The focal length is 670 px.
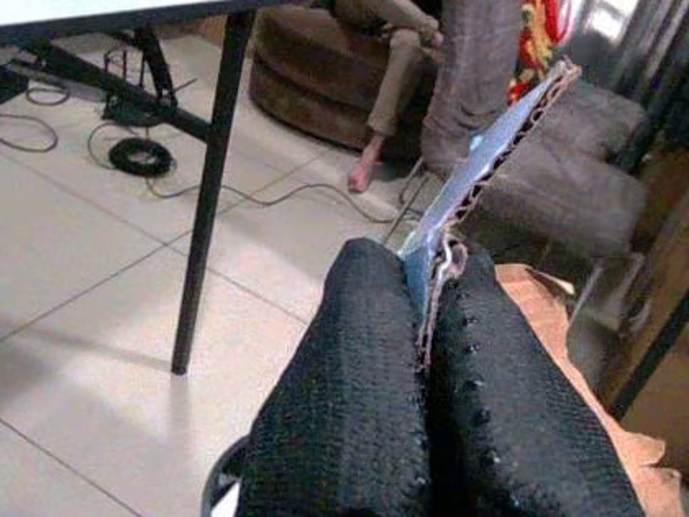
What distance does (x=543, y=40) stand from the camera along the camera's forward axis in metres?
1.716

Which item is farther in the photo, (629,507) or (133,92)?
(133,92)

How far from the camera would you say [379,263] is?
0.080 meters

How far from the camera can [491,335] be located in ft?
0.228

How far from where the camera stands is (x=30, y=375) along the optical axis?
113.5cm

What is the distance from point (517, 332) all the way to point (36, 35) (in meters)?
0.576

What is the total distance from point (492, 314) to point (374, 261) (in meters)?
0.016

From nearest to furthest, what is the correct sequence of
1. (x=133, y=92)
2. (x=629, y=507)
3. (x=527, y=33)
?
(x=629, y=507)
(x=133, y=92)
(x=527, y=33)

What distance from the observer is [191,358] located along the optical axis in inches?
49.43

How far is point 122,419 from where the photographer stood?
3.658 ft

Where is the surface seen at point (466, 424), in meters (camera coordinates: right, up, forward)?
(0.011, -0.015, 0.061)

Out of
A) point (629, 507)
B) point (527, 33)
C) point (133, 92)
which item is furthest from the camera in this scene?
point (527, 33)

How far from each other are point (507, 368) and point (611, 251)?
125.4 cm

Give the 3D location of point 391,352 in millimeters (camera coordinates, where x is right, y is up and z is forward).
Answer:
(5, -9, 65)

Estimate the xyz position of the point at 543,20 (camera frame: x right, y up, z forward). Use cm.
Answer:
(51.9, 61.6, 167.7)

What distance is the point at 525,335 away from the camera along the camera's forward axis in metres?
0.071

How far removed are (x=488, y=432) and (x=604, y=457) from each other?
0.035 ft

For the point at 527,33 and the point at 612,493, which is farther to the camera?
the point at 527,33

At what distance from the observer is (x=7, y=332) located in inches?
47.07

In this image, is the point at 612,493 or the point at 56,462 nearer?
the point at 612,493

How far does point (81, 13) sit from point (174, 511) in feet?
2.409

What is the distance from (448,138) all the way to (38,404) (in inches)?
34.43

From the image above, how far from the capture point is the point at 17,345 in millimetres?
1178
